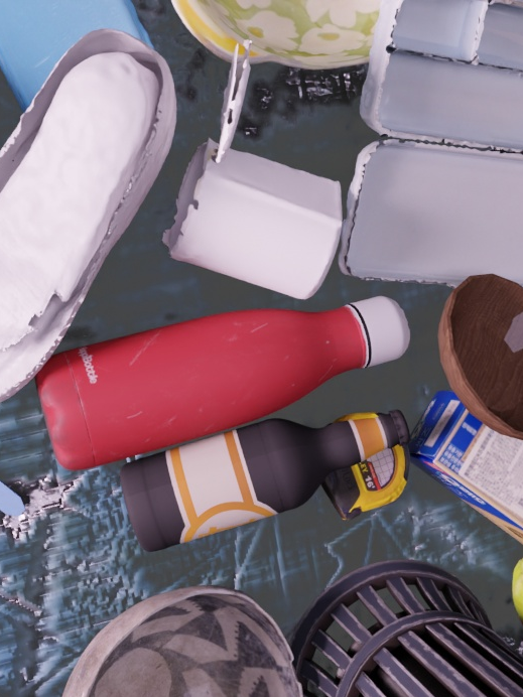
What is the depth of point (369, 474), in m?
0.61
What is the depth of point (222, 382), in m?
0.55
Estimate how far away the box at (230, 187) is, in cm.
55.1
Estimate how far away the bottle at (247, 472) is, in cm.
58.8
